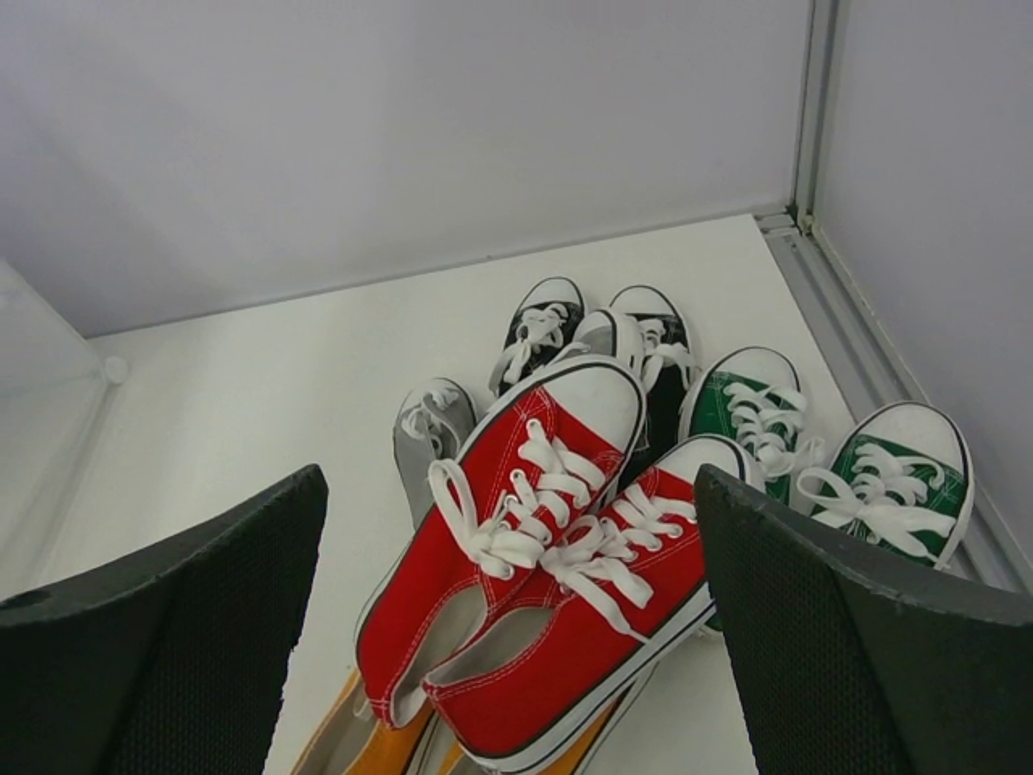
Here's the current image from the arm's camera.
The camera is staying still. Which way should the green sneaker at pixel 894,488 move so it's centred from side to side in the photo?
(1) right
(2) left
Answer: 2
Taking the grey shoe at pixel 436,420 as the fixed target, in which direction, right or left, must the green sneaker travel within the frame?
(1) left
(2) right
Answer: 1
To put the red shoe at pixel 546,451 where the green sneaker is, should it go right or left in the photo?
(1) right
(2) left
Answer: 1
